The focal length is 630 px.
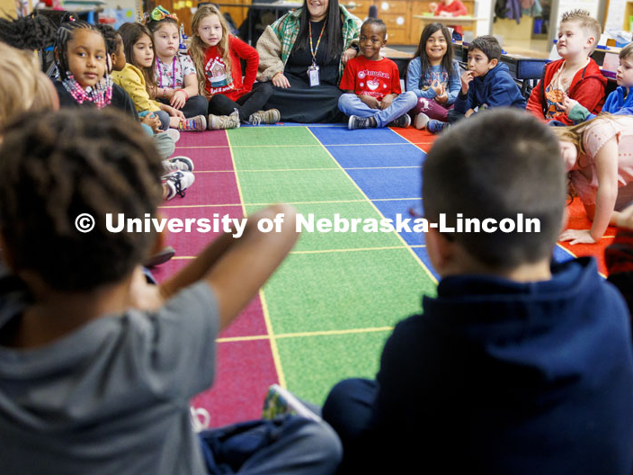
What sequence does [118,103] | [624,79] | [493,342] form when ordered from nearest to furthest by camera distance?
[493,342] < [118,103] < [624,79]

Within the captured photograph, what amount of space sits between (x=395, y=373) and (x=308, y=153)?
10.1 feet

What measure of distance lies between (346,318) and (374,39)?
334 centimetres

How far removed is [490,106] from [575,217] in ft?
5.45

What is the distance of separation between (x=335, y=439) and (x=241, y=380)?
0.60 metres

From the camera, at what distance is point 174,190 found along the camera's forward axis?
2.98 m

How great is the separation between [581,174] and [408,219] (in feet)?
2.42

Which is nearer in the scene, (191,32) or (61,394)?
(61,394)

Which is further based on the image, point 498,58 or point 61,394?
point 498,58

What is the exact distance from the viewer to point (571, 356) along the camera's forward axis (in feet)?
2.61

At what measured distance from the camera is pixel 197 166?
140 inches

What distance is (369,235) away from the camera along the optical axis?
2.60m

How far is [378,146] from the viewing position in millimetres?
4152

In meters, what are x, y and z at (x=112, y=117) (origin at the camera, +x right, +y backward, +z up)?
(-0.24, -0.73, 0.14)

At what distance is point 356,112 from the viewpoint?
4.80m

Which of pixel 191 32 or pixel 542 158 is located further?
pixel 191 32

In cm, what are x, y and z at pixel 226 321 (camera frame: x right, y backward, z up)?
(-12, -80, -11)

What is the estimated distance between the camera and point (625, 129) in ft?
8.10

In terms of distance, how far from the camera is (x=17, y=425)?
70 centimetres

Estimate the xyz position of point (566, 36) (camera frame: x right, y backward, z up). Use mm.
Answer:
(1448, -3649, 1167)

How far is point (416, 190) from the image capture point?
3.22 meters

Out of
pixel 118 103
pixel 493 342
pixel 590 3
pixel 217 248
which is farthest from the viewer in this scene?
pixel 590 3

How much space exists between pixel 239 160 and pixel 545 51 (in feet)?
30.4
